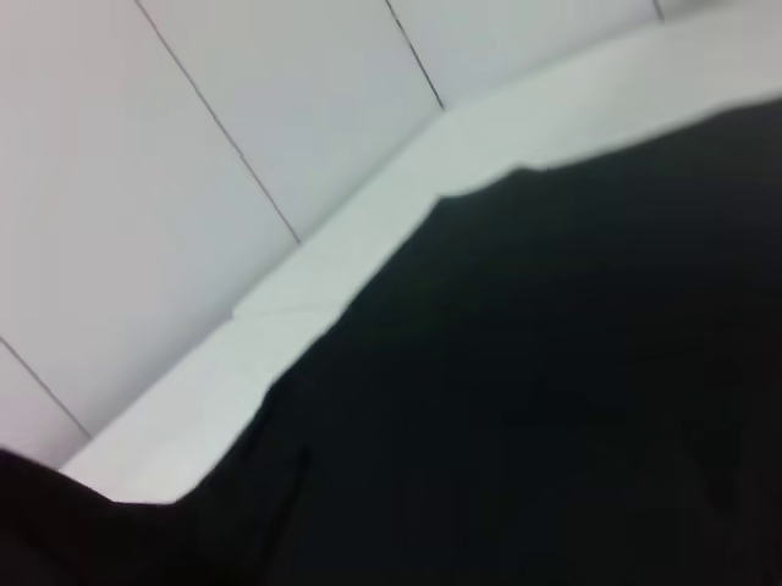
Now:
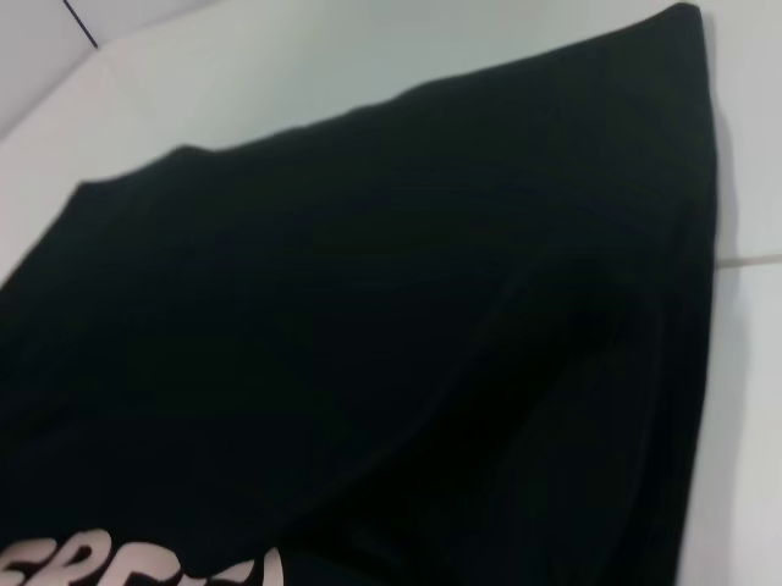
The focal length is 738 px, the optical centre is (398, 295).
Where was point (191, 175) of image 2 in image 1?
[522, 186]
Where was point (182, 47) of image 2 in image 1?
[515, 100]
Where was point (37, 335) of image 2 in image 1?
[411, 289]
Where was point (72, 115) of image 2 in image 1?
[427, 155]
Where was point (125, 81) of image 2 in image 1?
[468, 129]
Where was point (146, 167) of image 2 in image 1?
[486, 184]
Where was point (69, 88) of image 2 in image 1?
[423, 138]
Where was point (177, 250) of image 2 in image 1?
[512, 234]
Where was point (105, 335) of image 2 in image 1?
[460, 286]
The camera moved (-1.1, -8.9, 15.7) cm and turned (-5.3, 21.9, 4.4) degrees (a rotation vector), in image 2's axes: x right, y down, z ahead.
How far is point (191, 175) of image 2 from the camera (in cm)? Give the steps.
Match in image 1: (522, 186)
Lens distortion: small
Without the rotation = (522, 186) rotated by (5.3, -21.9, -4.4) degrees = (224, 114)
Shift in y = 114 − 175 = -61 px
Pixels from centre = 114 − 295 = -181 px
Depth = (focal length × move down − pixels from centre × move ahead) / shift = (738 × (-8.9) − (-181) × 15.7) / (-61) = (-6568.2 − (-2841.7)) / (-61) = -3726.5 / (-61) = 61.1 cm
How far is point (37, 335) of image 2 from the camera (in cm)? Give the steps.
Match in image 1: (411, 289)
Lens distortion: small
Without the rotation = (411, 289) rotated by (5.3, -21.9, -4.4) degrees = (112, 227)
Shift in y = 227 − 335 = -108 px
Pixels from centre = 227 − 295 = -68 px
Depth = (focal length × move down − pixels from centre × move ahead) / shift = (738 × (-8.9) − (-68) × 15.7) / (-108) = (-6568.2 − (-1067.6)) / (-108) = -5500.6 / (-108) = 50.9 cm
